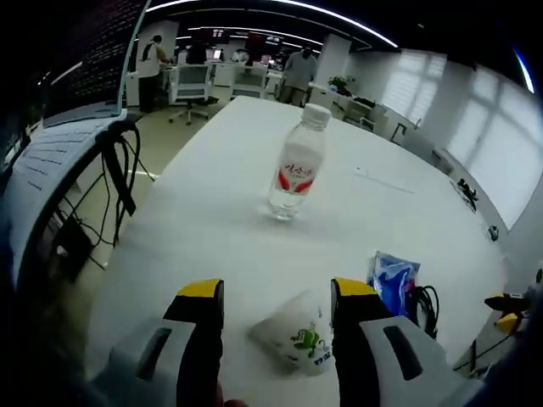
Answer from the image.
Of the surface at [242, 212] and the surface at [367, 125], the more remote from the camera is the surface at [367, 125].
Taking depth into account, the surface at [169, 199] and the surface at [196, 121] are 252 cm apart.
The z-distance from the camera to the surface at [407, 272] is 20 cm.
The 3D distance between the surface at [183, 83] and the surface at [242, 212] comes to 245 cm.
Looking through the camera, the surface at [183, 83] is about 174 cm away.
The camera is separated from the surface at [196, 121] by 225 cm.
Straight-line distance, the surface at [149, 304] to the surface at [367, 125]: 348 cm.
